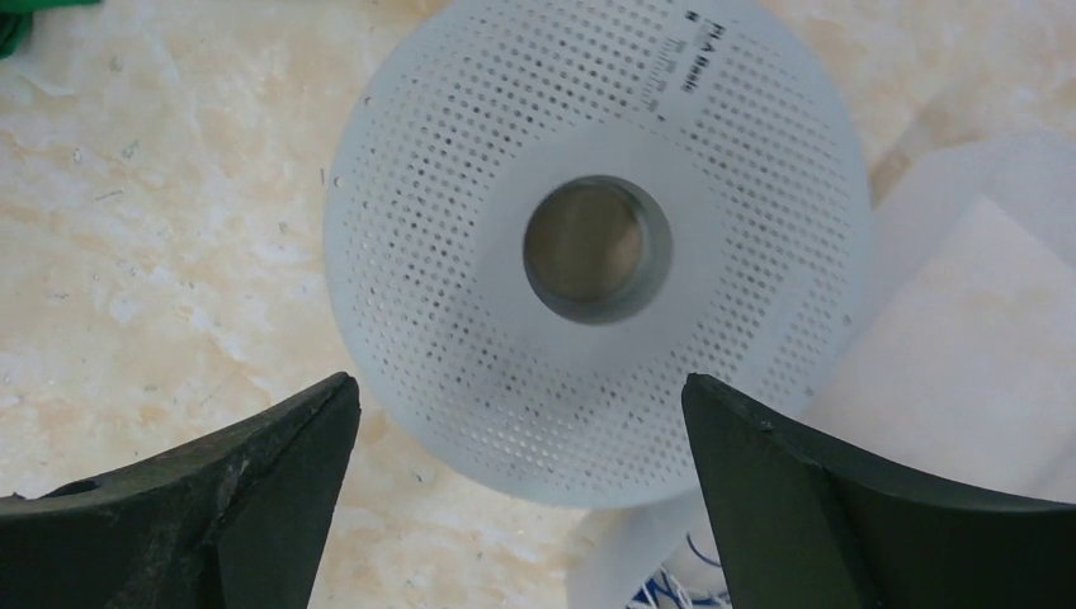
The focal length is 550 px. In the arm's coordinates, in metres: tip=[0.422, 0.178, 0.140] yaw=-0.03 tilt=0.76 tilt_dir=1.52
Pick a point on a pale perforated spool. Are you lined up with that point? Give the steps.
Pale perforated spool: at (517, 102)
Spot straight below the gripper: (523, 347)
Gap right in the image ≈ -0.003 m
Gap up in the image ≈ 0.087 m
Image right, in the arm's axes = (cos(yaw), sin(yaw)) = (cos(-0.03), sin(-0.03)) = (1.000, -0.030)
Image up, in the arm's axes = (-sin(yaw), cos(yaw)) = (0.030, 1.000)
Move = gap right × image right + gap up × image up = -0.003 × (1.000, -0.030) + 0.087 × (0.030, 1.000) = (0.000, 0.087) m
Target = tip + move = (0.422, 0.178) + (0.000, 0.087) = (0.422, 0.265) m
Distance to move = √(0.000² + 0.087²) = 0.087 m
Lined up (within 0.02 m)? 0.087 ≥ 0.02, so no
